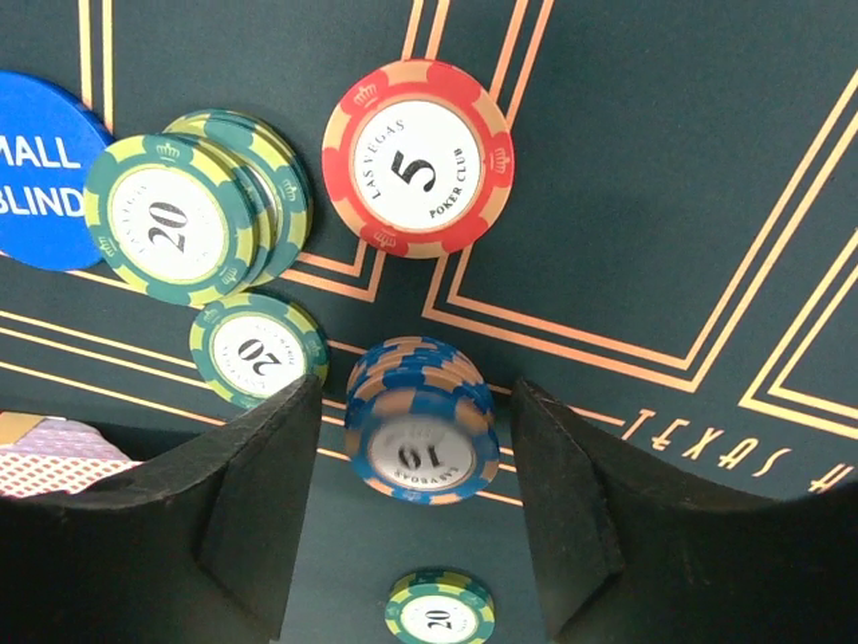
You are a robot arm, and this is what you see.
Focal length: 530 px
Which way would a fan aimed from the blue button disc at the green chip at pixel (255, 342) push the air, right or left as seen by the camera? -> right
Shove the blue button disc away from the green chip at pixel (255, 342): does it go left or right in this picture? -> left
